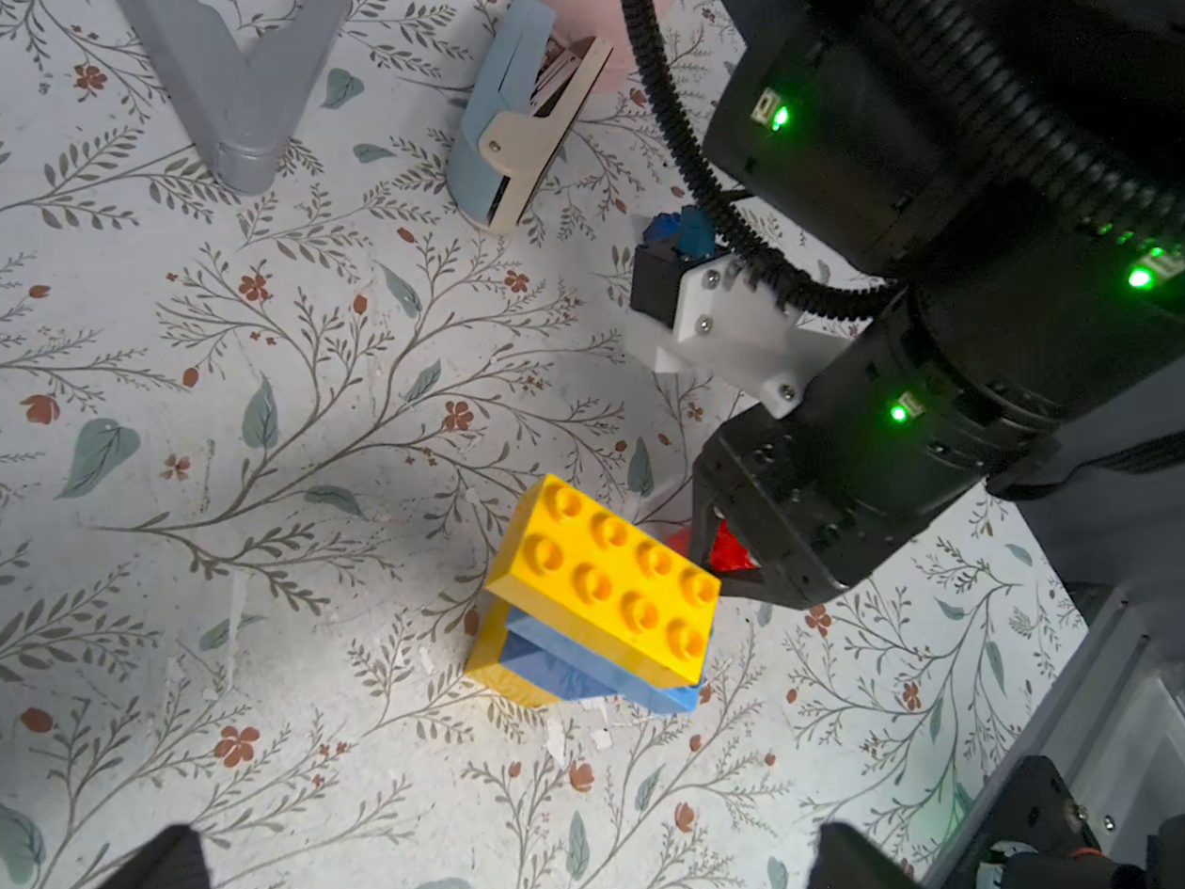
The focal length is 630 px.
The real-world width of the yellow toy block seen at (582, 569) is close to 3.5 cm.
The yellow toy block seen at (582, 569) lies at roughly 17.4 cm from the camera.
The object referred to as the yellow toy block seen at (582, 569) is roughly 6.5 cm long.
